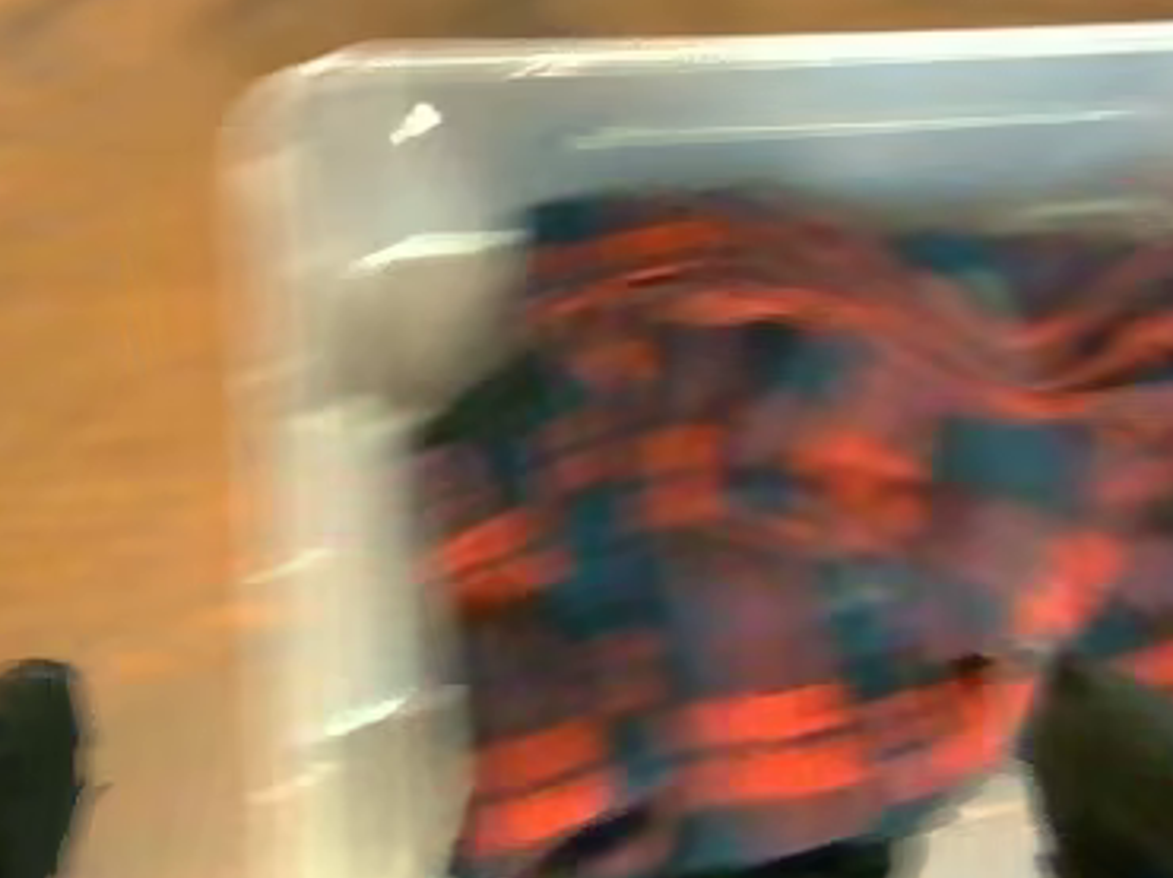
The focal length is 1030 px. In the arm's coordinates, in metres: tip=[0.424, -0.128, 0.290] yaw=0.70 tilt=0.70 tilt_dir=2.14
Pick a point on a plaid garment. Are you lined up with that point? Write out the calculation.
Plaid garment: pixel (854, 467)
Spot straight below the gripper: (442, 623)
Offset right in the picture ≈ 0.117 m
Offset up in the picture ≈ 0.048 m
Picture right, in the arm's axes = (cos(yaw), sin(yaw)) = (cos(0.70), sin(0.70)) = (0.765, 0.644)
Picture up, in the arm's axes = (-sin(yaw), cos(yaw)) = (-0.644, 0.765)
Move = offset right × picture right + offset up × picture up = 0.117 × (0.765, 0.644) + 0.048 × (-0.644, 0.765) = (0.059, 0.112) m
Goal = tip + move = (0.424, -0.128) + (0.059, 0.112) = (0.483, -0.016) m
Distance to move = √(0.059² + 0.112²) = 0.127 m
Lined up (within 0.02 m)? 0.127 ≥ 0.02, so no
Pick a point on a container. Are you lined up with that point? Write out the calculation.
Container: pixel (993, 125)
Spot straight below the gripper: (442, 623)
Offset right in the picture ≈ 0.181 m
Offset up in the picture ≈ 0.169 m
Picture right, in the arm's axes = (cos(yaw), sin(yaw)) = (cos(0.70), sin(0.70)) = (0.765, 0.644)
Picture up, in the arm's axes = (-sin(yaw), cos(yaw)) = (-0.644, 0.765)
Move = offset right × picture right + offset up × picture up = 0.181 × (0.765, 0.644) + 0.169 × (-0.644, 0.765) = (0.030, 0.246) m
Goal = tip + move = (0.424, -0.128) + (0.030, 0.246) = (0.454, 0.118) m
Distance to move = √(0.030² + 0.246²) = 0.248 m
Lined up (within 0.02 m)? 0.248 ≥ 0.02, so no
